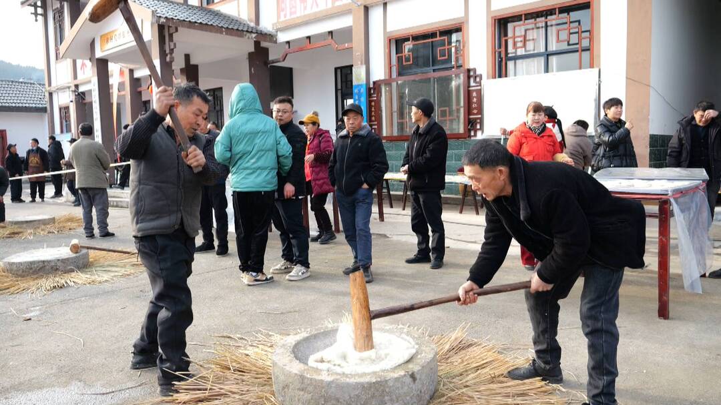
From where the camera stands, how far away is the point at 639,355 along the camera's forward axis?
3248 millimetres

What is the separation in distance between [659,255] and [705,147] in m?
2.68

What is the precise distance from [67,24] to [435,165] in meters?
18.8

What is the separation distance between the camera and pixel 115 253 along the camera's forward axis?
6.67 metres

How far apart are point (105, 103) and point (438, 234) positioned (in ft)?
40.5

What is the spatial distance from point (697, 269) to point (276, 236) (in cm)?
523

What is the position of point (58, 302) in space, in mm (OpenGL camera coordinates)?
(-2648, -878, -4855)

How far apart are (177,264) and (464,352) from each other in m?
1.69

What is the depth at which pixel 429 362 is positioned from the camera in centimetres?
248

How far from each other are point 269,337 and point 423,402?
1458 millimetres

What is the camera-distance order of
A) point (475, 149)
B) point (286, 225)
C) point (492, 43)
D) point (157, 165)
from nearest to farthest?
point (475, 149) < point (157, 165) < point (286, 225) < point (492, 43)

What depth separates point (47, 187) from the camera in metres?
20.9

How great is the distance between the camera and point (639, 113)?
8125 millimetres

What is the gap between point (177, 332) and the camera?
3018 mm

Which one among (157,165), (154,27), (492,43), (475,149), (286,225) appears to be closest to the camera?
(475,149)

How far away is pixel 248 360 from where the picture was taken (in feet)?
9.89

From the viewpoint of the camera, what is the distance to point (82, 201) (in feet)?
27.0

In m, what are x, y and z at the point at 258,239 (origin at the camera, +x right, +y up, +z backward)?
(-0.95, -0.35, -5.12)

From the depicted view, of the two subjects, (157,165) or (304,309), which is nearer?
(157,165)

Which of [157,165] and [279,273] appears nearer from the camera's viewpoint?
[157,165]

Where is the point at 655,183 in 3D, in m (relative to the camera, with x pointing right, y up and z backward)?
(2.35, 0.15, -4.41)

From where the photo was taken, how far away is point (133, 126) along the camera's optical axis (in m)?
2.86

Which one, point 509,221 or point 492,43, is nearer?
point 509,221
